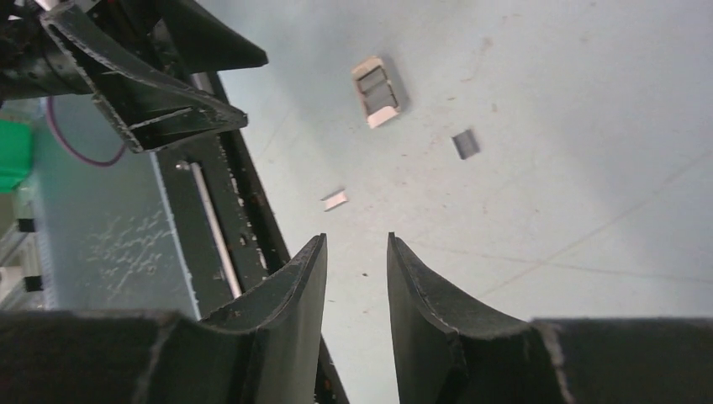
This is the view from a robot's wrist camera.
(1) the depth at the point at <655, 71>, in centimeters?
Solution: About 24.3 cm
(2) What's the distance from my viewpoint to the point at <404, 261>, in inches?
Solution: About 4.4 in
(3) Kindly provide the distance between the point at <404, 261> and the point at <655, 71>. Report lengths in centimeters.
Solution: About 25.2 cm
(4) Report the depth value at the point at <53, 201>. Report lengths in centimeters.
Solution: About 67.0 cm
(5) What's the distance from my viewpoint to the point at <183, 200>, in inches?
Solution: About 18.7 in
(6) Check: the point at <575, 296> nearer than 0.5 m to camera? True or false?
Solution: True
